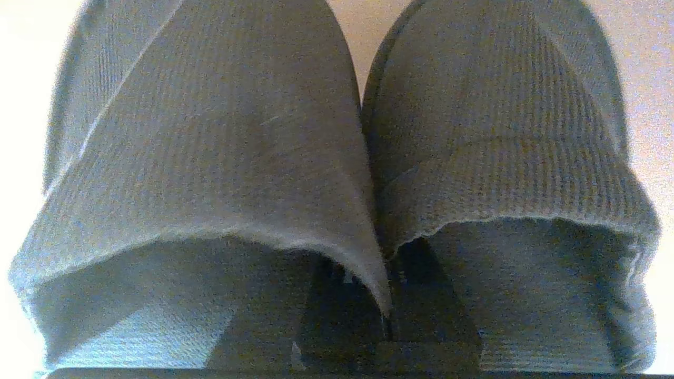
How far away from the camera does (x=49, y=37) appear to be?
0.666ft
